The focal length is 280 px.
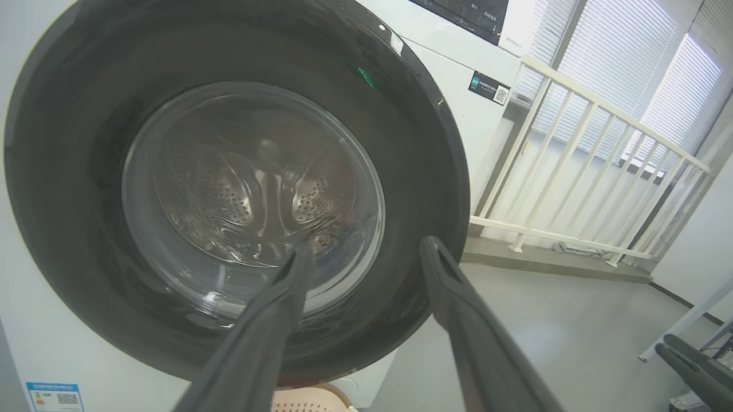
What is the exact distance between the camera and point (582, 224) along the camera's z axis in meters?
1.79

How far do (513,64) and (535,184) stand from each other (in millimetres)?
1491

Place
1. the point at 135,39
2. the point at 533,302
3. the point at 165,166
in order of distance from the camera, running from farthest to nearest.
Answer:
the point at 533,302 → the point at 165,166 → the point at 135,39

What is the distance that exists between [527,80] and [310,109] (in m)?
1.44

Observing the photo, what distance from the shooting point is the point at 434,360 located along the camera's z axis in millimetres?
793

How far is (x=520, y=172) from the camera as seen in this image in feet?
5.27

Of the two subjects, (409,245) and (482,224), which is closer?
(409,245)

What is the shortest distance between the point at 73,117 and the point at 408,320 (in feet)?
1.35

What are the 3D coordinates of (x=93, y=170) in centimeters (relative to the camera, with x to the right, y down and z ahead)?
(-27.0, -2.8, 26.2)

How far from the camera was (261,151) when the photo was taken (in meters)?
0.34

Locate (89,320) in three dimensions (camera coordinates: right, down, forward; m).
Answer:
(-0.321, 0.141, 0.303)

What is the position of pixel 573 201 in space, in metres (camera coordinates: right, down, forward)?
(1.279, 0.015, 1.694)

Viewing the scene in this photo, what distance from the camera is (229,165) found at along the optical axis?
345 mm

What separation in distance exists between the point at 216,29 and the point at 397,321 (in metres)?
0.38

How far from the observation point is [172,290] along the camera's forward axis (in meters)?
0.35

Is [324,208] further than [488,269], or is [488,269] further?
[488,269]

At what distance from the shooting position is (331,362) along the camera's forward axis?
386 mm

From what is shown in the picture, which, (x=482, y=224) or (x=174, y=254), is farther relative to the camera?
(x=482, y=224)

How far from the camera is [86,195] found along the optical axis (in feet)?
0.88

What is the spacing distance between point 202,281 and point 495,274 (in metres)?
1.46

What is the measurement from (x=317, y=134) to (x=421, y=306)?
0.808 ft

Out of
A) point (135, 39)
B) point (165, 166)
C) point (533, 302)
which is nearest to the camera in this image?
point (135, 39)

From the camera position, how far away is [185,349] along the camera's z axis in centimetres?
35.0
